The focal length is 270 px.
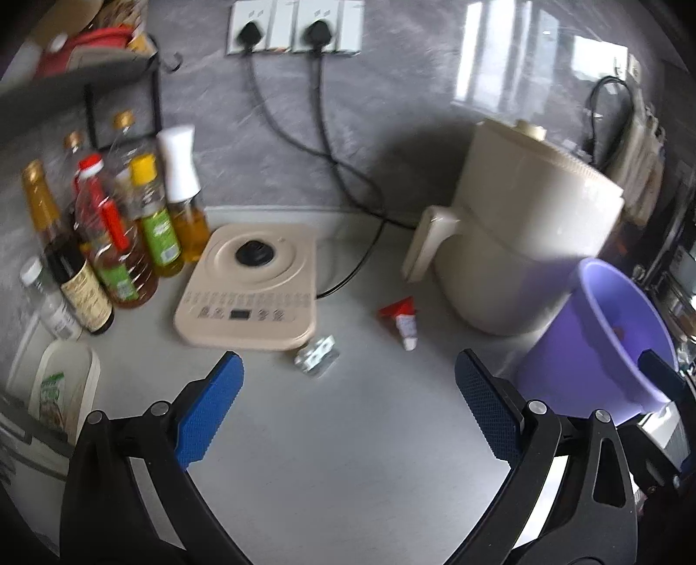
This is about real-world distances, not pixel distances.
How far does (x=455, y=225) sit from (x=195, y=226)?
364 mm

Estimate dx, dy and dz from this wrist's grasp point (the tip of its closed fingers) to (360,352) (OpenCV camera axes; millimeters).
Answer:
(15, 49, 167)

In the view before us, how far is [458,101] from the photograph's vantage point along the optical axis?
1.028 ft

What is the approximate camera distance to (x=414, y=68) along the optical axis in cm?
28.0

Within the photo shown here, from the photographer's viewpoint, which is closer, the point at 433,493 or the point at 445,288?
the point at 433,493

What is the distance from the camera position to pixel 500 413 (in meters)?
0.067

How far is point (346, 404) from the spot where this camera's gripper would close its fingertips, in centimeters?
14.9

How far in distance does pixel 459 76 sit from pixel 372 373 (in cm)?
42.6

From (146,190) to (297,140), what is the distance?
0.224 metres

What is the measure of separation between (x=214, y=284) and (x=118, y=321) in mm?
167

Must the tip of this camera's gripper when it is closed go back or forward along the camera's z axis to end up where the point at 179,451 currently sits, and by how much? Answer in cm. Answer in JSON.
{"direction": "back", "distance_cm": 7.9}

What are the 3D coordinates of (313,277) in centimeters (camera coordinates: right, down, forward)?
(-4.3, -0.2, 34.0)

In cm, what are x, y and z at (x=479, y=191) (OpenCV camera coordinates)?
(15.7, -10.5, 27.9)

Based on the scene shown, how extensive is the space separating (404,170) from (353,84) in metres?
0.159

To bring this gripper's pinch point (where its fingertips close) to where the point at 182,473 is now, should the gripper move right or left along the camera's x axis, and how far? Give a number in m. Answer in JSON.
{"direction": "left", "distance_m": 0.038}

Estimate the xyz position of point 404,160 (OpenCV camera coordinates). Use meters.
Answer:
(0.090, -0.185, 0.382)

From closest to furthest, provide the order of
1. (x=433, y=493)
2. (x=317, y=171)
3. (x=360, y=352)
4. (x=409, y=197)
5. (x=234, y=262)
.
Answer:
(x=433, y=493) → (x=360, y=352) → (x=234, y=262) → (x=317, y=171) → (x=409, y=197)

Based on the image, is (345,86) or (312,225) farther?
(312,225)

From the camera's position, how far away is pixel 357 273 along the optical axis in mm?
395

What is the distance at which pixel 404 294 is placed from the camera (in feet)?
1.221

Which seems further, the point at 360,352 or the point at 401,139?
the point at 401,139

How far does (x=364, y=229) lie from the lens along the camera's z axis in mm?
447

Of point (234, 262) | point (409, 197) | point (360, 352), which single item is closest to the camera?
point (360, 352)

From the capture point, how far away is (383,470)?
0.200 m

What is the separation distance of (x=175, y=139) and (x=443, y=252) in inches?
15.77

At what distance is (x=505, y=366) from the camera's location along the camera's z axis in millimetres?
294

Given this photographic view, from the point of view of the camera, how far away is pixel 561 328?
202mm
